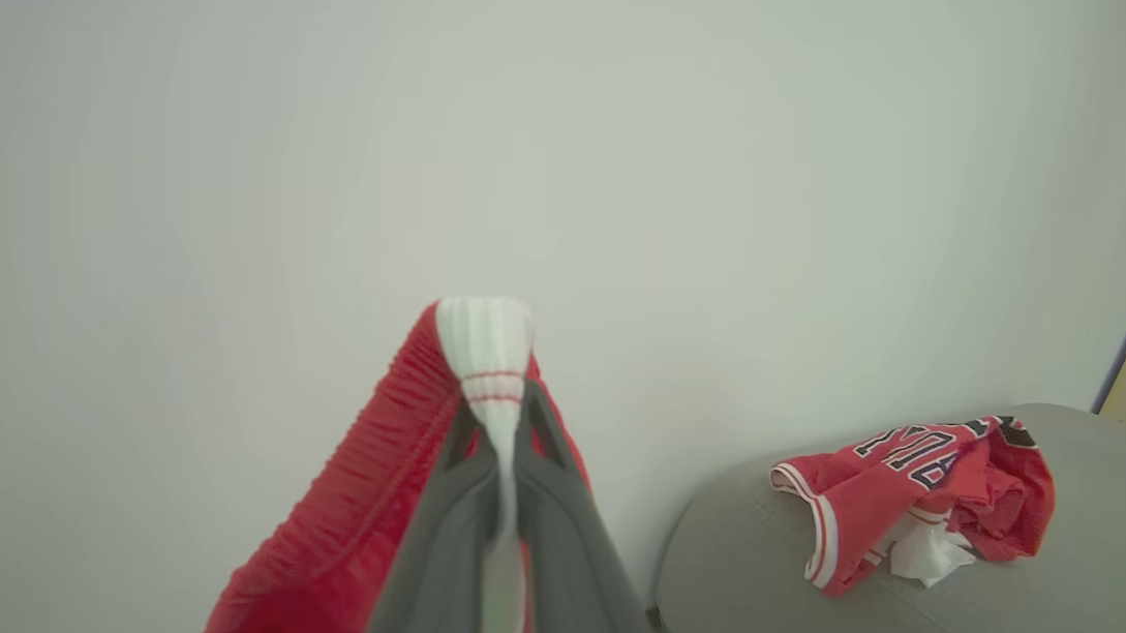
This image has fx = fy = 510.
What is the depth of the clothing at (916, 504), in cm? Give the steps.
Actual size ≈ 20.1 cm
Endpoints: (817, 533), (1046, 468)
Size in the image = √((1046 - 817)² + (533 - 468)²) = 238 px
Depth = focal length · actual size / size in the image = 510 · 20.1 / 238 = 43.1 cm
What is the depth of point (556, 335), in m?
0.500
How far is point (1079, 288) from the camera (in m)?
1.043
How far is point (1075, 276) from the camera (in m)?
1.018
